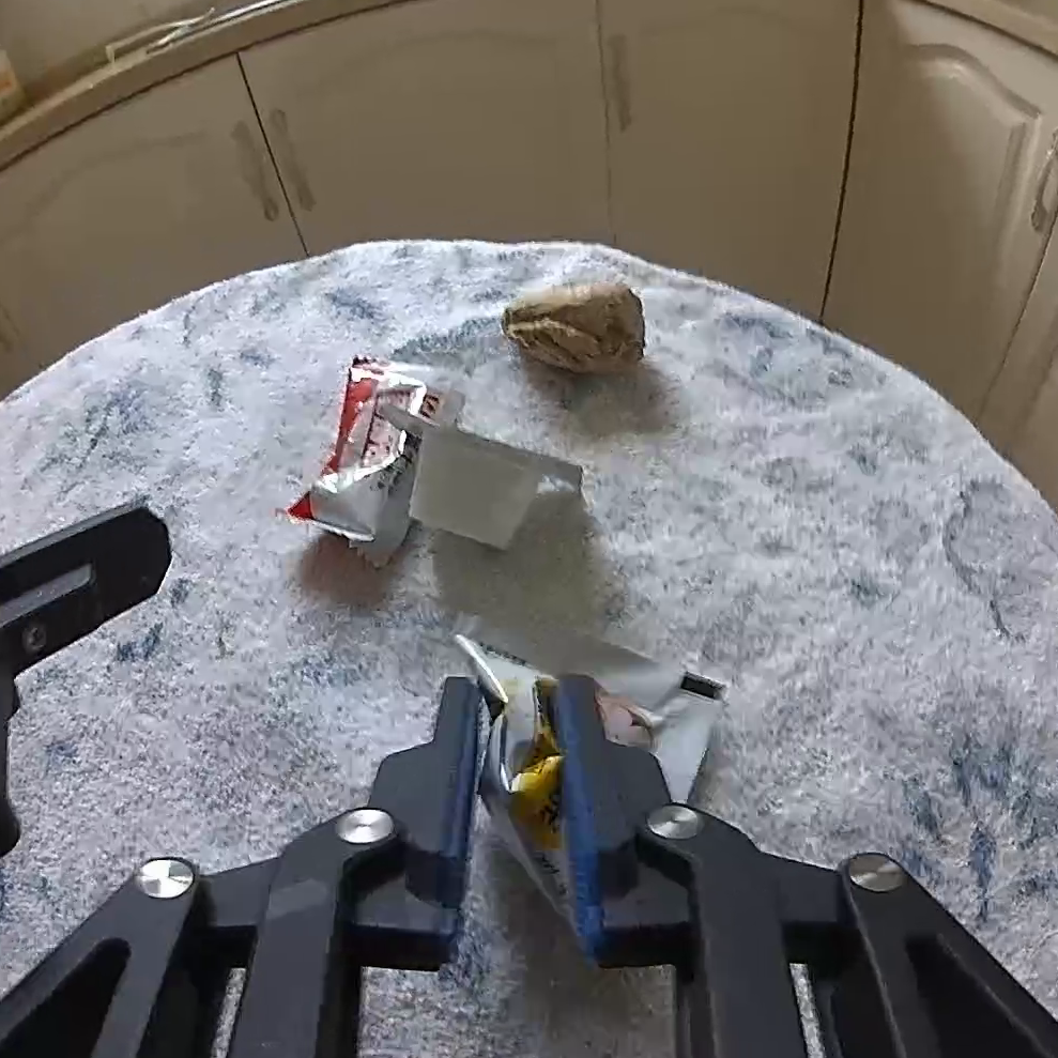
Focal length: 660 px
Prompt: Compute the depth of the crumpled brown paper ball at pixel (x=577, y=327) in camera coordinates.
Response: Around 18.4 centimeters

Prompt: What distance separates the small white cup at pixel (x=478, y=488) from the camera?
Response: Around 15.7 centimeters

Prompt: Between the small white cup at pixel (x=478, y=488) and the crumpled brown paper ball at pixel (x=577, y=327), how far is it?
Response: Around 6.1 centimeters

